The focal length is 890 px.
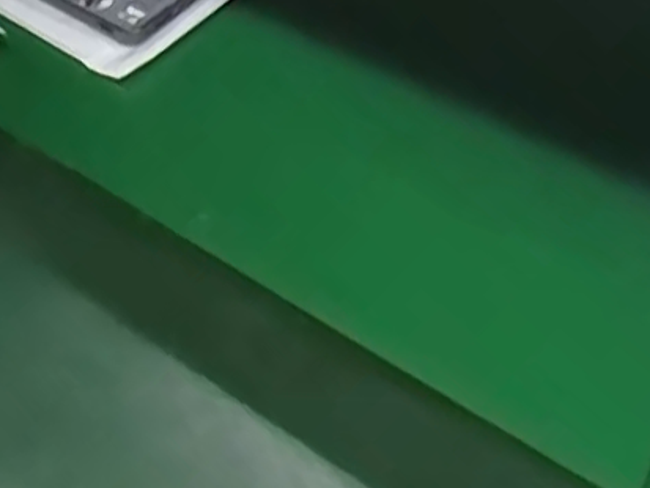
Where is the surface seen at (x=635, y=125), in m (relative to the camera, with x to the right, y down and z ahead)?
(0.179, -0.071, 0.544)

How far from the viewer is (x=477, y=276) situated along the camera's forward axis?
369 mm

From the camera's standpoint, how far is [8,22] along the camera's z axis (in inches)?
15.52

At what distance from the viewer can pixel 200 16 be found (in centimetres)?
41.7

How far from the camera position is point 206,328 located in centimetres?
30.6

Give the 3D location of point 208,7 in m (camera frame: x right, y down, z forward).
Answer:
(-0.057, -0.115, 0.420)

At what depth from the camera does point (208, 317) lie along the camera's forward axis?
0.308 metres

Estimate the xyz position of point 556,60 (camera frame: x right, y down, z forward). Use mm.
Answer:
(132, -108, 533)

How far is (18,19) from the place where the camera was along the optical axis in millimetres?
399

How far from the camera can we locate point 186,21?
1.354ft

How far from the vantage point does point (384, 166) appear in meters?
0.391

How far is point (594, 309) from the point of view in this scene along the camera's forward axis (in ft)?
1.168
